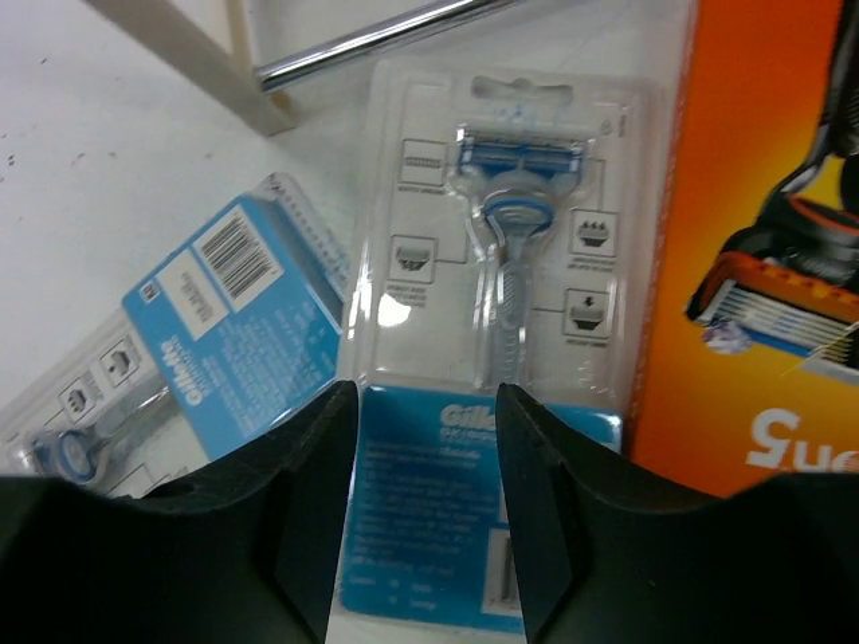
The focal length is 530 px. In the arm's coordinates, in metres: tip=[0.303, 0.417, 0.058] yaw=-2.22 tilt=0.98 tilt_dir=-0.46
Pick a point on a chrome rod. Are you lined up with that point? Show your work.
Chrome rod: at (434, 19)
Spot straight below the gripper: (428, 385)
Error right in the picture ≈ -0.001 m
Error up in the picture ≈ 0.126 m
Picture right, in the arm's axes = (cos(yaw), sin(yaw)) = (cos(-2.22), sin(-2.22)) = (-0.605, -0.797)
Picture up, in the arm's axes = (-sin(yaw), cos(yaw)) = (0.797, -0.605)
Move = error right · picture right + error up · picture up = -0.001 · (-0.605, -0.797) + 0.126 · (0.797, -0.605) = (0.101, -0.075) m
Goal = tip + move = (0.303, 0.417) + (0.101, -0.075) = (0.404, 0.342) m
Length of the move = √(0.101² + (-0.075)²) = 0.126 m
Lined up (within 0.02 m)? 0.126 ≥ 0.02, so no
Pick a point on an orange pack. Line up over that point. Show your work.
Orange pack: at (746, 389)
Spot straight below the gripper: (428, 385)
Error right in the picture ≈ 0.092 m
Error up in the picture ≈ -0.002 m
Picture right, in the arm's axes = (cos(yaw), sin(yaw)) = (cos(-2.22), sin(-2.22)) = (-0.605, -0.797)
Picture up, in the arm's axes = (-sin(yaw), cos(yaw)) = (0.797, -0.605)
Move = error right · picture right + error up · picture up = 0.092 · (-0.605, -0.797) + (-0.002) · (0.797, -0.605) = (-0.057, -0.072) m
Goal = tip + move = (0.303, 0.417) + (-0.057, -0.072) = (0.246, 0.345) m
Length of the move = √((-0.057)² + (-0.072)²) = 0.092 m
Lined up before the move (within 0.02 m)? 0.092 ≥ 0.02, so no
